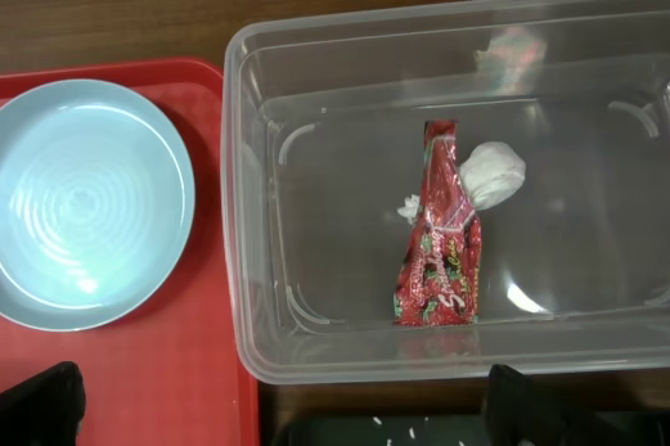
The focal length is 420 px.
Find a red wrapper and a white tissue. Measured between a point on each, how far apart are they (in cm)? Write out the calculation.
Red wrapper: pixel (439, 244), depth ≈ 26.6 cm
White tissue: pixel (493, 174), depth ≈ 26.8 cm
Difference in the image plane ≈ 5.8 cm
Depth difference = 26.8 − 26.6 = 0.2 cm
Straight-line distance = √(difference in the image plane² + depth difference²) = √(5.8² + 0.2²) = 5.8 cm
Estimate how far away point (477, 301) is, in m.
0.290
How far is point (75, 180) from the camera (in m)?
0.318
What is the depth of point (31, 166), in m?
0.320
